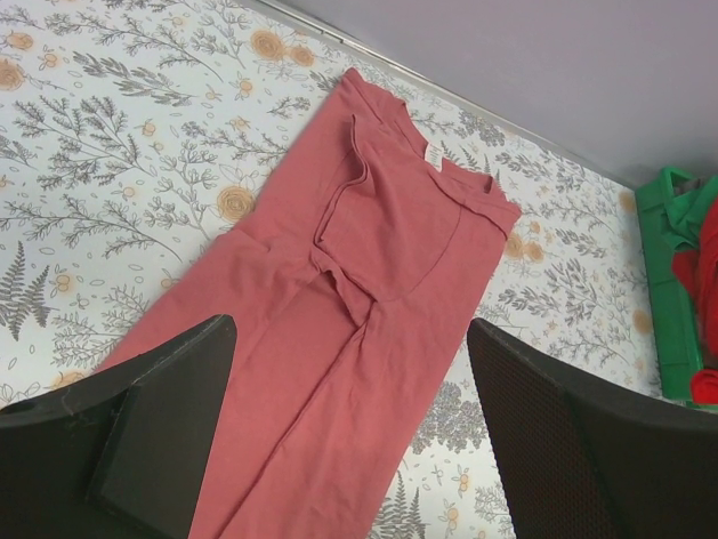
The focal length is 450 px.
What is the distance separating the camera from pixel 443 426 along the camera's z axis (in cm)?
47.5

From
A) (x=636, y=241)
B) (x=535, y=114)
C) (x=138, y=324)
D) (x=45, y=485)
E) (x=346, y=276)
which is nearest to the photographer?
(x=45, y=485)

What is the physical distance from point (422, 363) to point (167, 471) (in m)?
0.403

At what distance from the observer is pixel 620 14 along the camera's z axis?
19.62 inches

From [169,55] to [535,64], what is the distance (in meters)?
0.441

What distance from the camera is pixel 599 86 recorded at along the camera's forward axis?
0.596 meters

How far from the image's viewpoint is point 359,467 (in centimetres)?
42.2

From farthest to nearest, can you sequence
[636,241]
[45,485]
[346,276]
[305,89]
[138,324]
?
[636,241] > [305,89] > [346,276] > [138,324] > [45,485]

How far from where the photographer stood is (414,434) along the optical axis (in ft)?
1.502

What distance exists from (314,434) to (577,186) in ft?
1.790

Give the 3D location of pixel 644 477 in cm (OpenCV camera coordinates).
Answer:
(3.8, 2.8, 5.9)

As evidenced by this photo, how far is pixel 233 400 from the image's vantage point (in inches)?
15.26

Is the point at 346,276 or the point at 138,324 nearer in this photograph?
the point at 138,324

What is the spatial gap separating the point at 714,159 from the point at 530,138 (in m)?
0.304

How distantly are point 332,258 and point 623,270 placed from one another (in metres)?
0.493

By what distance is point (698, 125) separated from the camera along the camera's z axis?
641 millimetres

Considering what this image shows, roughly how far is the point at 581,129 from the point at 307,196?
1.514 ft

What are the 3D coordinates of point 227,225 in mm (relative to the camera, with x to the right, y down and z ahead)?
(-126, -42, 429)

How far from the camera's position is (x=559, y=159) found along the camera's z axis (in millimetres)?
690

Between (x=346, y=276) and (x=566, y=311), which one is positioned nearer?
(x=346, y=276)

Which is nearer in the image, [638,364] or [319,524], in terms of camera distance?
[319,524]

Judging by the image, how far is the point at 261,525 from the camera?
37.1 cm

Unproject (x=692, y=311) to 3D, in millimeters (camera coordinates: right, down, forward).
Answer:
(468, 59, 629)
